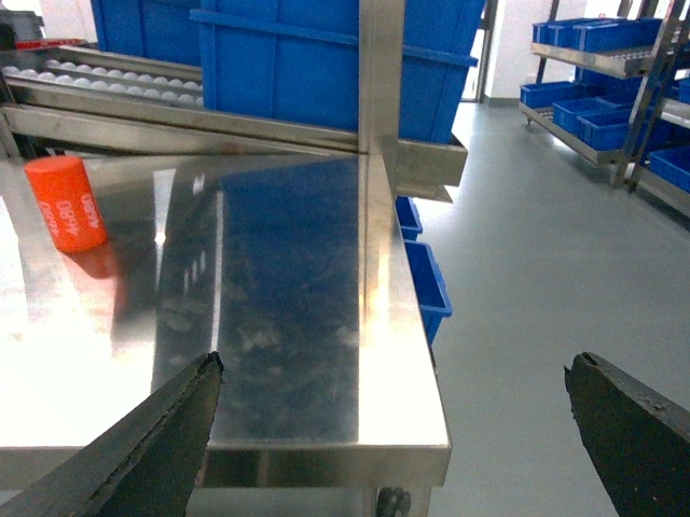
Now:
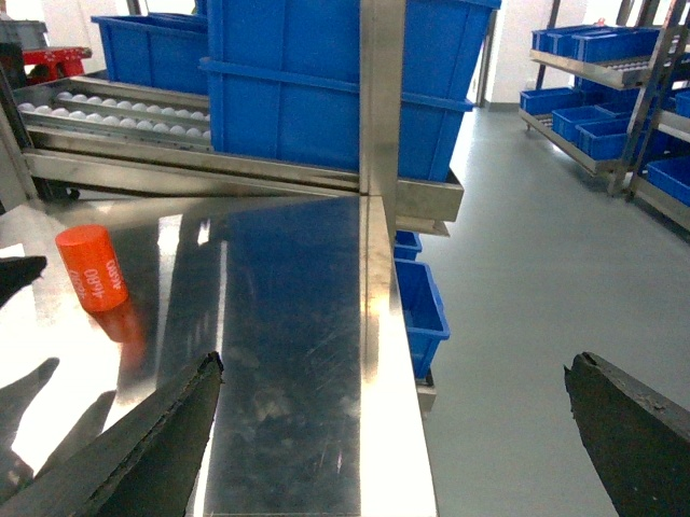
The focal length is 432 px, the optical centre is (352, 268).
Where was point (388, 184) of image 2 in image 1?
[389, 142]
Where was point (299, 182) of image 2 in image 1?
[295, 142]
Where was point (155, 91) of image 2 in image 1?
[148, 61]
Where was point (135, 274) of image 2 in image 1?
[116, 218]
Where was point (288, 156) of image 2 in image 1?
[284, 117]
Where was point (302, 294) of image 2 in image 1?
[296, 237]
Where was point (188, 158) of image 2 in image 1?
[178, 116]
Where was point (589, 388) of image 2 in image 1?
on the gripper
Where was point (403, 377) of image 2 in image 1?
[407, 310]
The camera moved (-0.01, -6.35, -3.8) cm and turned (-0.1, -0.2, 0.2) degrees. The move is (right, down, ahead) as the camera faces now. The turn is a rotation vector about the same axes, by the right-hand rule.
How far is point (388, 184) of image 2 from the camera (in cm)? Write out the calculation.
Same point in image 1: (389, 142)
Lens distortion: small
With the camera's turn undone = (389, 142) rotated by (0.1, 0.2, -0.2) degrees = (390, 141)
Parallax in y = 141 - 184 = -43 px
Pixels from centre = 141 - 268 = -127 px
Depth = (focal length * move down - pixels from centre * move ahead) / parallax = (432 * (-6.35) - (-127) * (-3.8)) / (-43) = (-2743.2 - 482.6) / (-43) = -3225.8 / (-43) = 75.0 cm
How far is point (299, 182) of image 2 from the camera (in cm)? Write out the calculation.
Same point in image 1: (295, 142)
Lens distortion: small
With the camera's turn undone = (295, 142) rotated by (0.1, 0.2, -0.2) degrees = (296, 141)
Parallax in y = 141 - 182 = -41 px
Pixels from centre = 141 - 268 = -127 px
Depth = (focal length * move down - pixels from centre * move ahead) / parallax = (432 * (-6.35) - (-127) * (-3.8)) / (-41) = (-2743.2 - 482.6) / (-41) = -3225.8 / (-41) = 78.7 cm
